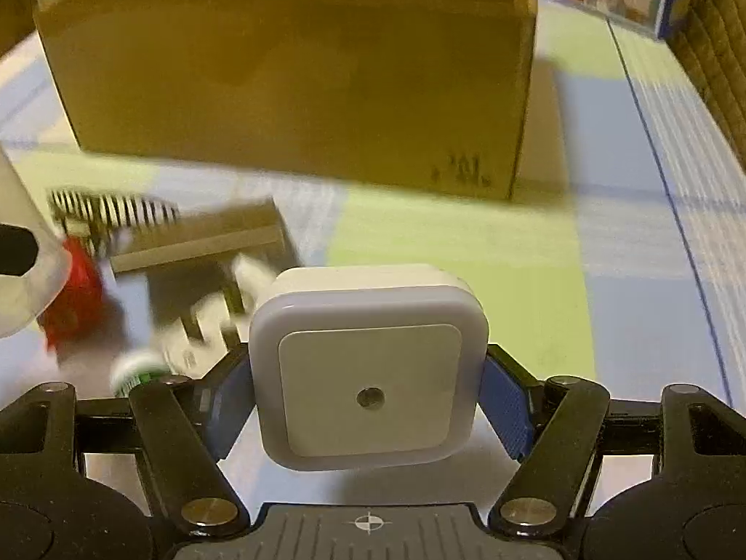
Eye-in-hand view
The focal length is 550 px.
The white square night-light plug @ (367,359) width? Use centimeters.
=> That'd be about 5.5 cm.
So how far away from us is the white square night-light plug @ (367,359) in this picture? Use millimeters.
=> 125 mm.
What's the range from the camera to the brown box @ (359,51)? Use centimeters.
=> Roughly 28.3 cm.
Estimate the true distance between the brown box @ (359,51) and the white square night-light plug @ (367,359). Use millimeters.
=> About 202 mm.
